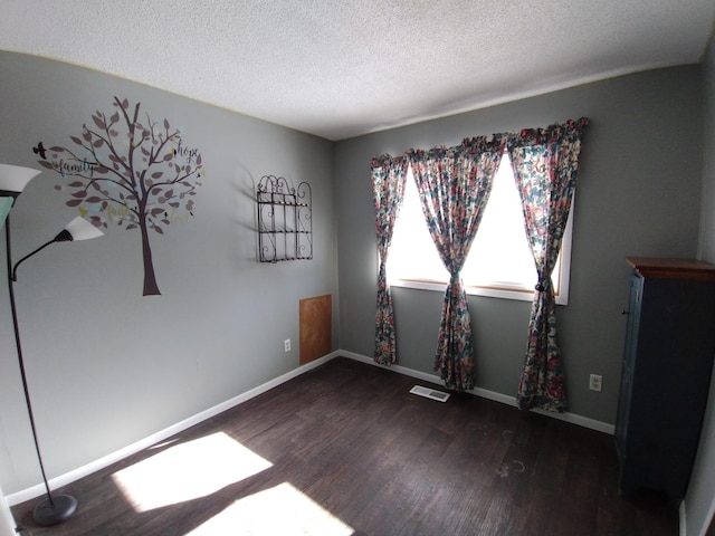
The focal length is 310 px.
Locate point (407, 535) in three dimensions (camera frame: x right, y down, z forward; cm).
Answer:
(24, 129, 150)

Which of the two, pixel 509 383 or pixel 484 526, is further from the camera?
pixel 509 383

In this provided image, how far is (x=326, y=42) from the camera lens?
5.38 ft

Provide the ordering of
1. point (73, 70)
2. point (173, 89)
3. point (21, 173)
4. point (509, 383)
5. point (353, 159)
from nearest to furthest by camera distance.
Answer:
point (21, 173), point (73, 70), point (173, 89), point (509, 383), point (353, 159)

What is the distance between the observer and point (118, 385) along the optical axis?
2.02 meters

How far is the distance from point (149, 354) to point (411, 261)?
2.31 m

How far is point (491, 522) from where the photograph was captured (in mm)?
1563

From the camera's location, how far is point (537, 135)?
224 centimetres

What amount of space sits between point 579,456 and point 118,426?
300 centimetres

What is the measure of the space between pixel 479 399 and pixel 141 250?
2.87 meters

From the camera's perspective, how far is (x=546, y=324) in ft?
7.55

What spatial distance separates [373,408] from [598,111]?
272cm

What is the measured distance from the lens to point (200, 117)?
2.33m

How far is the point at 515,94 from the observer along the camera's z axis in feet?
7.50

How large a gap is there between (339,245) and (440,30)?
2300 millimetres

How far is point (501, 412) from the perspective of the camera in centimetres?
248

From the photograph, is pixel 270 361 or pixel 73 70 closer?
pixel 73 70

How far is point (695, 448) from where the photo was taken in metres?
1.53

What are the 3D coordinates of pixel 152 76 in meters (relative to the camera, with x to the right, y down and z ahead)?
(-1.29, -1.21, 1.96)

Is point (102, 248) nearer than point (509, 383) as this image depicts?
Yes

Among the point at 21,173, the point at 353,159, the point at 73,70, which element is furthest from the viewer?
the point at 353,159

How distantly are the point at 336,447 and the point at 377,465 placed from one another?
31cm

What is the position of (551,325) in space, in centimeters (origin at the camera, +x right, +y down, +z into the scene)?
(143, 42, 228)
